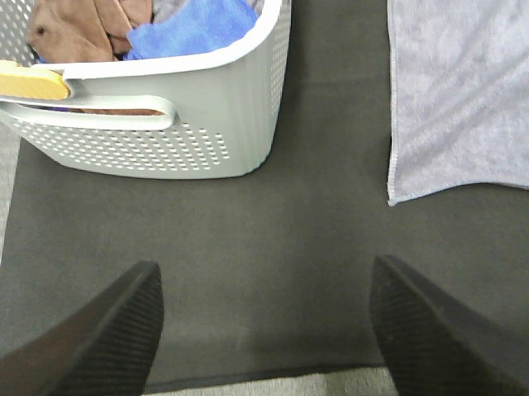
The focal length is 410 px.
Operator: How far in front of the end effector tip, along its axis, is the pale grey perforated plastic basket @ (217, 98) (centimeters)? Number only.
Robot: 16.0
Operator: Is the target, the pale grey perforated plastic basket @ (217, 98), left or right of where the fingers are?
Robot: left
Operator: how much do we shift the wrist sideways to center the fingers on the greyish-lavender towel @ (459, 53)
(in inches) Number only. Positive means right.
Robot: +8.4
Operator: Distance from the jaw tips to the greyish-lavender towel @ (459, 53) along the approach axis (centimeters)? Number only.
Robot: 35.2
